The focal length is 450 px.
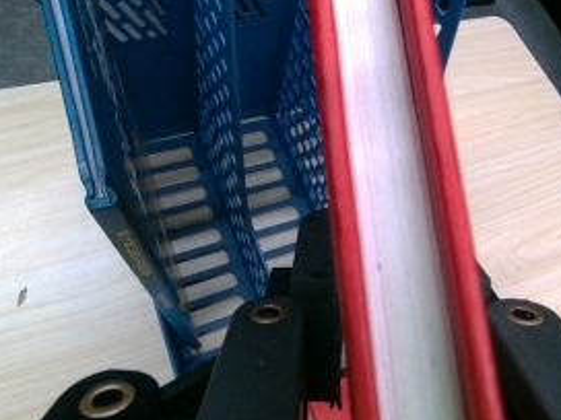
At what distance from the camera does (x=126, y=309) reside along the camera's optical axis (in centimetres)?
40.4

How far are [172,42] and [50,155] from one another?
0.588ft

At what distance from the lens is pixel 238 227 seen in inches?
16.16

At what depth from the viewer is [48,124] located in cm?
47.1

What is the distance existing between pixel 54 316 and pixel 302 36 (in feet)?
1.021

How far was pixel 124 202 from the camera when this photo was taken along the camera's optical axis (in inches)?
5.67

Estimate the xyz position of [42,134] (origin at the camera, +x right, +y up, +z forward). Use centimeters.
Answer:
(-23.0, 7.3, 46.6)

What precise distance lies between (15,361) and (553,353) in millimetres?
415

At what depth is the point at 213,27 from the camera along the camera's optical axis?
0.962 feet

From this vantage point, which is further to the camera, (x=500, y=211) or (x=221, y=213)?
(x=500, y=211)

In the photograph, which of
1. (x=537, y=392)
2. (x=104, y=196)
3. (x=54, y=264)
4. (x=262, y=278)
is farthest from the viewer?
(x=54, y=264)

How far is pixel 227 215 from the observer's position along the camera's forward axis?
0.442 m

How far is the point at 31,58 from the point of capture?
1239 millimetres

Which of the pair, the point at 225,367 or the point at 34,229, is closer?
the point at 225,367

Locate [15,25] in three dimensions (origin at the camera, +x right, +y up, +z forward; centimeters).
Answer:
(-69.2, 48.6, 127.3)

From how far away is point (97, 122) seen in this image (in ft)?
0.475

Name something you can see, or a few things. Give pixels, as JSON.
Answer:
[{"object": "book", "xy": [397, 233]}]

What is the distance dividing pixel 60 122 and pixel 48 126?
0.46 inches
